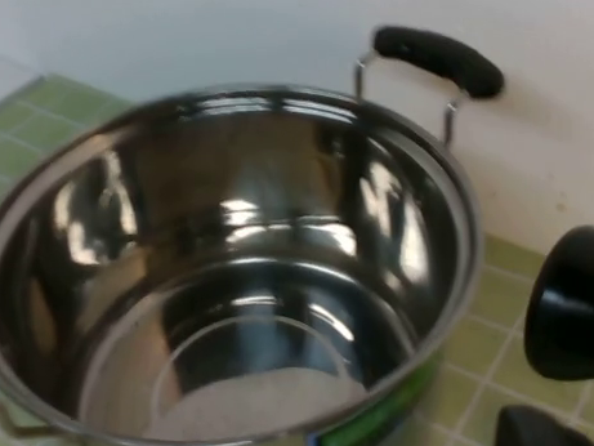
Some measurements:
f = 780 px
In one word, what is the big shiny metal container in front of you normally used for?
Cooking
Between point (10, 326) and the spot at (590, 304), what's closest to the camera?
the spot at (590, 304)
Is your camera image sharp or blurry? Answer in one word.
Blurry
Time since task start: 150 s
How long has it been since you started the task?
150 seconds
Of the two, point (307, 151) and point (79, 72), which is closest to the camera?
point (307, 151)
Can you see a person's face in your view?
No, there isn't one.
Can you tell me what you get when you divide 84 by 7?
Dividing 84 by 7 gives 12.
